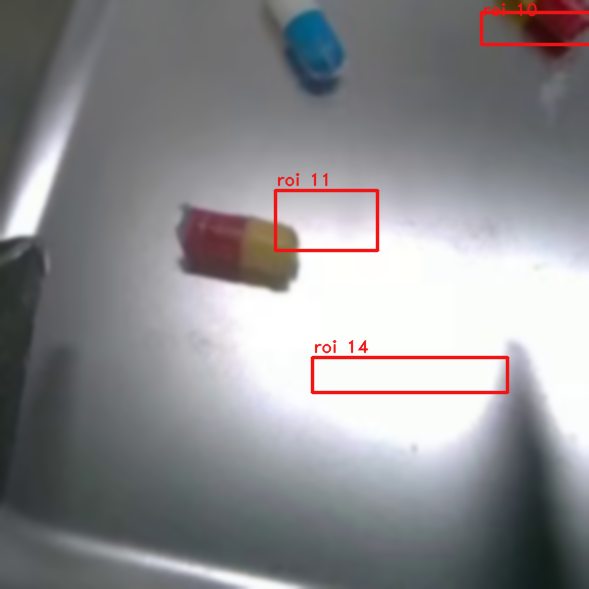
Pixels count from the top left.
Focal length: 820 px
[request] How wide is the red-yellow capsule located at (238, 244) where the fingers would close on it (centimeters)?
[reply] 1.1
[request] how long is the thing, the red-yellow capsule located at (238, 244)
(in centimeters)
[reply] 1.9
